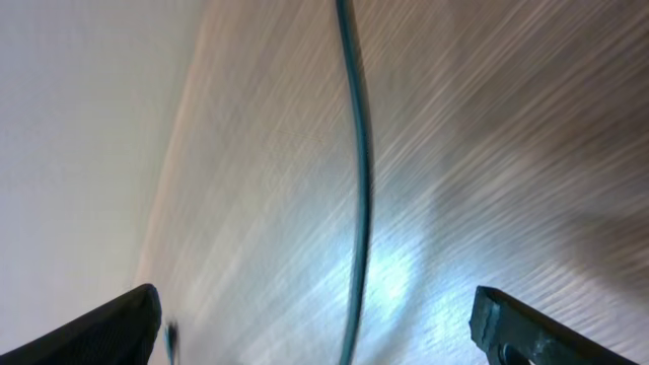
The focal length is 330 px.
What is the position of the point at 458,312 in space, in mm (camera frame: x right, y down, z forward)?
(55, 52, 131)

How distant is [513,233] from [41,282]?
1.950 ft

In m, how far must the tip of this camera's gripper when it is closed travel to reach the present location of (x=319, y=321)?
0.110

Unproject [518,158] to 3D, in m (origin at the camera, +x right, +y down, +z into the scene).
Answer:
(0.066, -0.008, 0.109)

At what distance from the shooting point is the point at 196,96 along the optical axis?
278 mm

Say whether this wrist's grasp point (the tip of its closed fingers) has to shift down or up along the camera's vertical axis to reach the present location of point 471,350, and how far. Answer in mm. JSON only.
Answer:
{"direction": "down", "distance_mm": 32}

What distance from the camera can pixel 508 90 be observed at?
10.9cm

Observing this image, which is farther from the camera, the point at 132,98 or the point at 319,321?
the point at 132,98

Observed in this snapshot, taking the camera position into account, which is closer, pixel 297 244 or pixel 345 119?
pixel 345 119

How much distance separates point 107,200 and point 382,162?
38.7 centimetres

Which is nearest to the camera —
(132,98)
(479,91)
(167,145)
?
(479,91)

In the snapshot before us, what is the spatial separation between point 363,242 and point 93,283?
559 millimetres

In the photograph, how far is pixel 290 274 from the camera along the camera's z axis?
209mm

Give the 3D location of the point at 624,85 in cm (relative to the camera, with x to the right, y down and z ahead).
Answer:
(8.3, -2.6, 8.9)

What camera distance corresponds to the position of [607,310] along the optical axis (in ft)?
0.317

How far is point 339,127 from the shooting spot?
16.6 cm

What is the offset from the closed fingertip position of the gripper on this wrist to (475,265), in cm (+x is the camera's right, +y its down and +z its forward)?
(5.9, -0.3, 2.9)

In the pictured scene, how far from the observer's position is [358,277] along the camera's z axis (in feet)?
0.551

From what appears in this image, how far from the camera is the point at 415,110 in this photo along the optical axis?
134 millimetres

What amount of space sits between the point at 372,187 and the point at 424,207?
2.7 centimetres

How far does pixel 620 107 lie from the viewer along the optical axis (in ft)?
0.295

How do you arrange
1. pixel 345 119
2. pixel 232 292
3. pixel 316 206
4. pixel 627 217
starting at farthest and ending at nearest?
pixel 232 292, pixel 316 206, pixel 345 119, pixel 627 217

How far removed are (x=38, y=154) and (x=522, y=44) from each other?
15.34 inches

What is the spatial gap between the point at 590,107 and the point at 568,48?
19 millimetres

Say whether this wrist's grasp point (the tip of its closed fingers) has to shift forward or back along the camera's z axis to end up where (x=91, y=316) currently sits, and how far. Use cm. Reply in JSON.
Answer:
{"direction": "back", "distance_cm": 2.5}

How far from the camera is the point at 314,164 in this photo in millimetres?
182

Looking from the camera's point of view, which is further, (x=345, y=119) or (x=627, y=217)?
(x=345, y=119)
